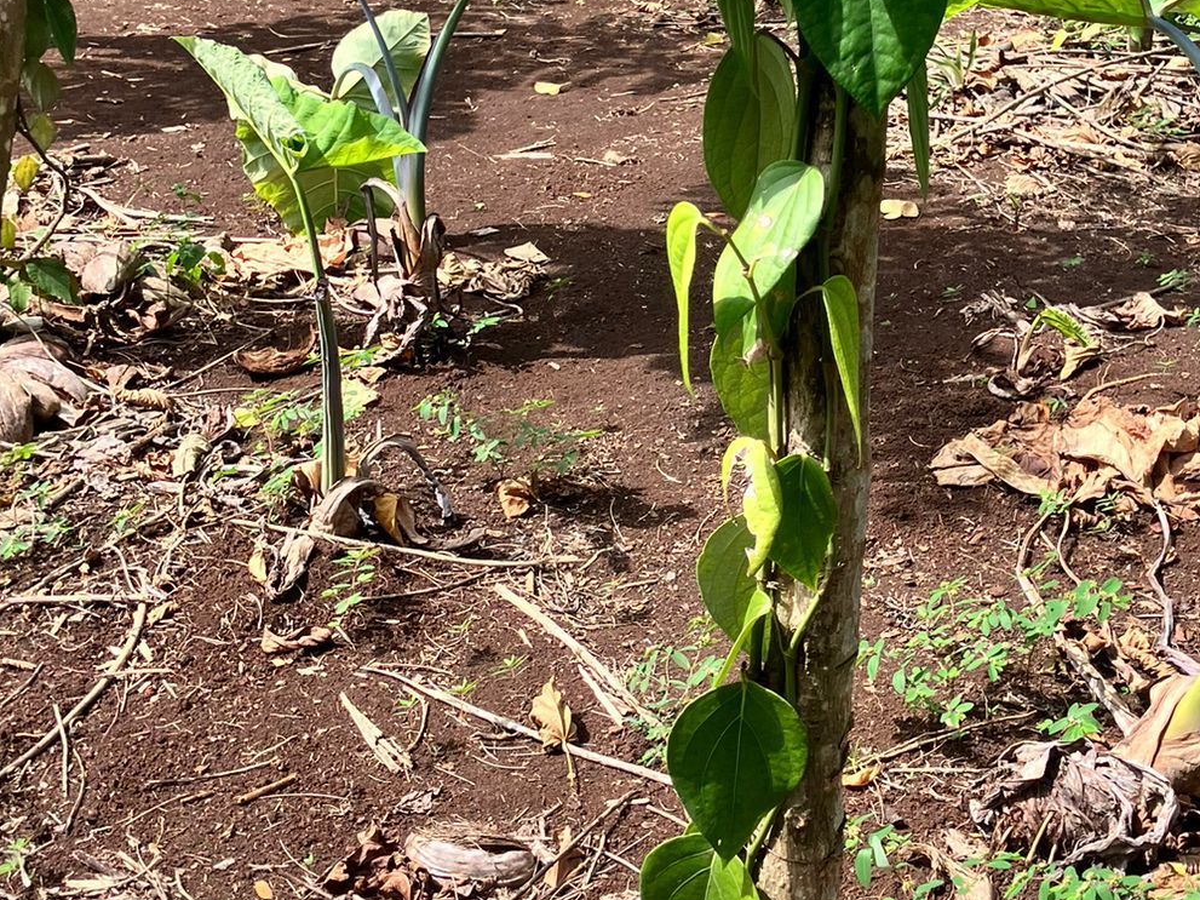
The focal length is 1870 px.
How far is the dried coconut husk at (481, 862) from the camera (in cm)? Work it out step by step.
Edge pixels: (407, 860), (541, 850)
Physical size ≈ 14.5 cm
Apparent size = √((541 − 407)² + (860 − 850)²) = 134 px
Depth = focal length × physical size ÷ apparent size = 1870 × 14.5 ÷ 134 = 202.4 cm
